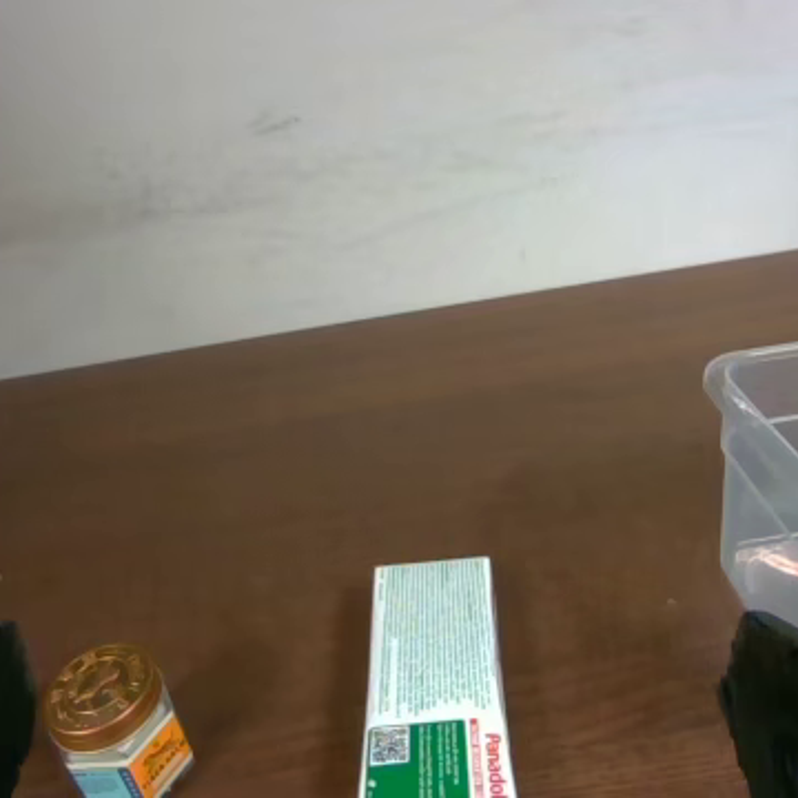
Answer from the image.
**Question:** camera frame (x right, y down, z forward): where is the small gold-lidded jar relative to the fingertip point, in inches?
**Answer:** (-3.6, 2.8, 5.6)

